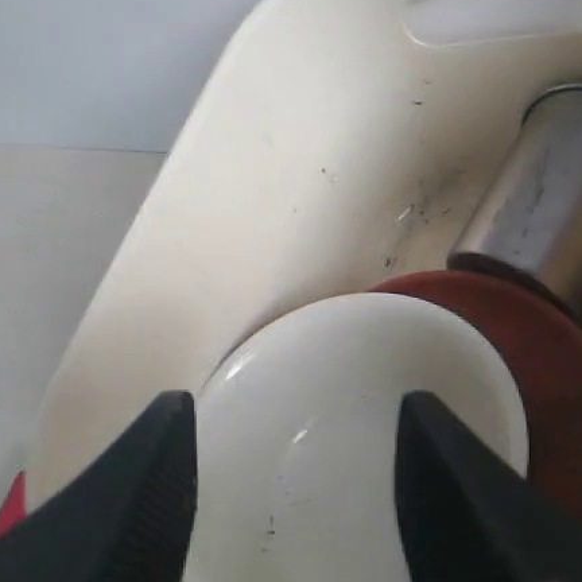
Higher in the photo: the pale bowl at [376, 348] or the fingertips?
the pale bowl at [376, 348]
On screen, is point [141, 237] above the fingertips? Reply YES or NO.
YES
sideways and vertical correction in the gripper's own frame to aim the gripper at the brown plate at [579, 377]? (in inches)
right 3.8 inches, down 1.7 inches
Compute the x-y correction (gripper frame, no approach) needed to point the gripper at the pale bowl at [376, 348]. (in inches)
right 1.3 inches, down 2.0 inches
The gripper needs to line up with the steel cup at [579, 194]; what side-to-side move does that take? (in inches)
right 4.4 inches
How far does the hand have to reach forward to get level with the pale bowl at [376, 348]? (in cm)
approximately 12.9 centimeters
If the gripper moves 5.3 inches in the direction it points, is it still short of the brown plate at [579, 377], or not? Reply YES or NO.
NO
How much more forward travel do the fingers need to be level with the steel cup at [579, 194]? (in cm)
approximately 14.8 centimeters
